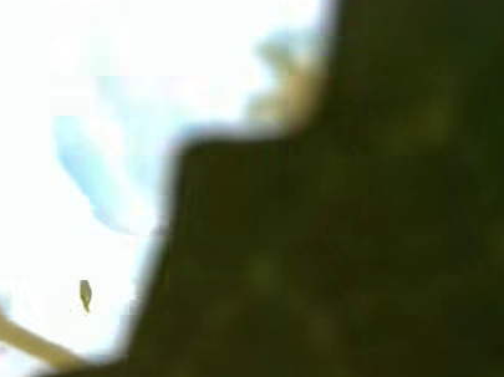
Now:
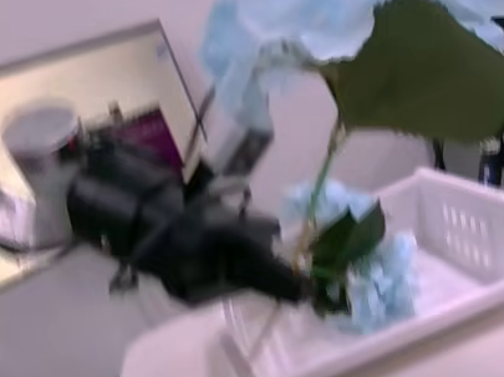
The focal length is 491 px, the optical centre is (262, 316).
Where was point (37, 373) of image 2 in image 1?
out of view
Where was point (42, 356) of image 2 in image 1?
out of view
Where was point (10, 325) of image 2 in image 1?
out of view
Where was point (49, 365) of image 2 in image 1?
out of view
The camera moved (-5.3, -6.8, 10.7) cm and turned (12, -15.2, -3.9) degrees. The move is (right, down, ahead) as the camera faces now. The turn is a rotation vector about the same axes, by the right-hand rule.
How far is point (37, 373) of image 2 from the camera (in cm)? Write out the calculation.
Match in image 1: out of view, so can't triangulate
Depth ≈ 257.7 cm
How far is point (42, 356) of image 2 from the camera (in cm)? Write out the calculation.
Match in image 1: out of view, so can't triangulate
Depth ≈ 254.3 cm
